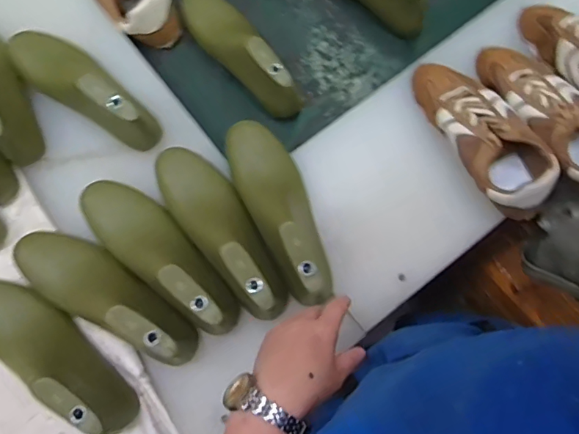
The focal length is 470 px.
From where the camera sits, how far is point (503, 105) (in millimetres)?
601

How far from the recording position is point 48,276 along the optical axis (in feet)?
1.84

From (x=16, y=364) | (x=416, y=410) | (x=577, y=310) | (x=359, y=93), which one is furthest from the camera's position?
(x=577, y=310)

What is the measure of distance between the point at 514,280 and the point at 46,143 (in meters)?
0.94

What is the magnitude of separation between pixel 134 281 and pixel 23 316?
0.14m

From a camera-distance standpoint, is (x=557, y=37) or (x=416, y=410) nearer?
(x=416, y=410)

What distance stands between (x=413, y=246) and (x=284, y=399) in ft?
1.05

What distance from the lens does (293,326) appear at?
410 millimetres

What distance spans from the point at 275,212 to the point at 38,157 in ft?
1.15

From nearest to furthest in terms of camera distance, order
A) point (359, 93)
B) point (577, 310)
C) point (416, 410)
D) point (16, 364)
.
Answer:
point (416, 410) → point (16, 364) → point (359, 93) → point (577, 310)

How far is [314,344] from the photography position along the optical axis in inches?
15.01

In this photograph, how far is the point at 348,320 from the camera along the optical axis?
1.909 feet

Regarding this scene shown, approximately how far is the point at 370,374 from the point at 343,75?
1.598 ft

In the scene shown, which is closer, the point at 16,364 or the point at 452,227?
the point at 16,364

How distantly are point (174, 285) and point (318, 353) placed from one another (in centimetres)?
19.7

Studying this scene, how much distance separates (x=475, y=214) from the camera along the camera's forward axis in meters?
0.59

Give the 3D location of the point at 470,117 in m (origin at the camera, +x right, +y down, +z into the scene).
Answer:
(0.228, -0.125, 0.591)

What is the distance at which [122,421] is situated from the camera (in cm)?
51.7

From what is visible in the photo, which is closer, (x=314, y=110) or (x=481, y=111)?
(x=481, y=111)

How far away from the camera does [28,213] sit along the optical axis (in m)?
0.63

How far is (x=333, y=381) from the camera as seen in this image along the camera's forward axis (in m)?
0.38

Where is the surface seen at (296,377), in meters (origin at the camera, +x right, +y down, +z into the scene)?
(0.005, 0.123, 0.361)

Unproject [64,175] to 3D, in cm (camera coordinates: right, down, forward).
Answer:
(-30.6, -5.6, 63.7)
